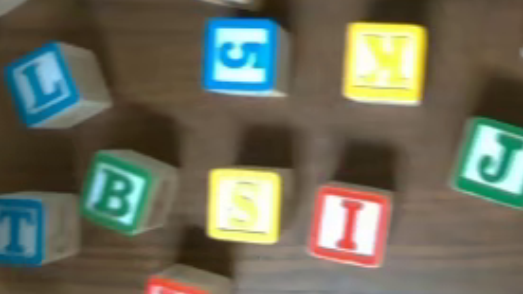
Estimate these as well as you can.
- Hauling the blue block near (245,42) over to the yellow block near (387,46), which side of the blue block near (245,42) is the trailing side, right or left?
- left
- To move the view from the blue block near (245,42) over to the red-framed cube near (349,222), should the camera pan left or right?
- right
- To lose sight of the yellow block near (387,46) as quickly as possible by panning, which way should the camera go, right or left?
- left
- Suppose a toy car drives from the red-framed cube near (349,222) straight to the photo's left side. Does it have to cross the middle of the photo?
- yes
